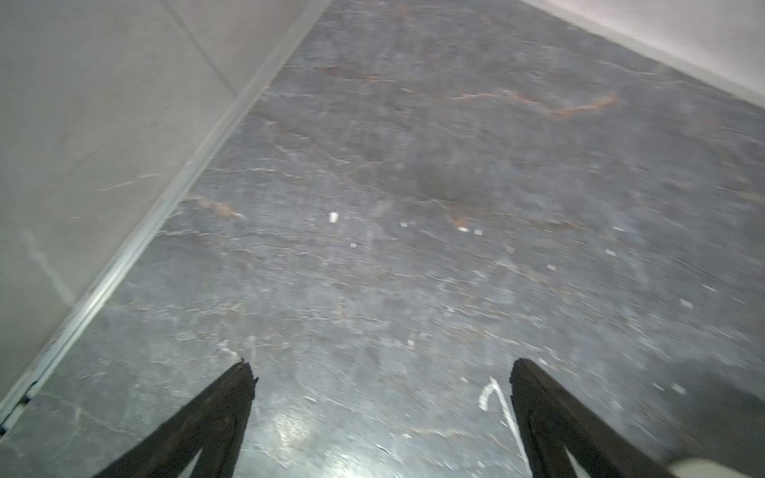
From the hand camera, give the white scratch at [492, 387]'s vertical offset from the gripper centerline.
In the end effector frame, the vertical misalignment between the approach axis and the white scratch at [492, 387] is 5.2 in down.
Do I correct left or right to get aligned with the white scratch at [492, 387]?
The white scratch at [492, 387] lies to the gripper's right.
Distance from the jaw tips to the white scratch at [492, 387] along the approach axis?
In the pointing direction, the distance still to close between the jaws and the white scratch at [492, 387] is 3.4 in.
